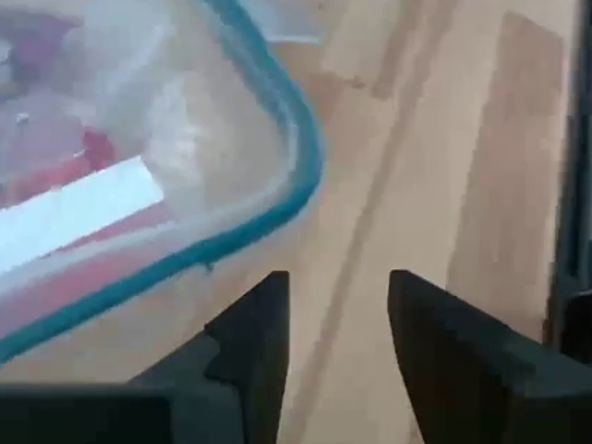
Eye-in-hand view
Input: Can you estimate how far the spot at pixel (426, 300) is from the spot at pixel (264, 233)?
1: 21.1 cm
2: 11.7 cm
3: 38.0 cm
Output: 2
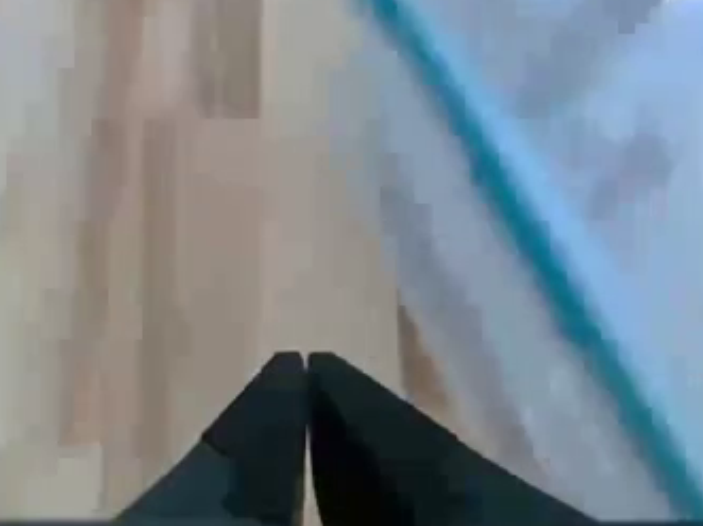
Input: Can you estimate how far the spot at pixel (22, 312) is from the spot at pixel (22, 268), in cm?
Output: 1.9 cm
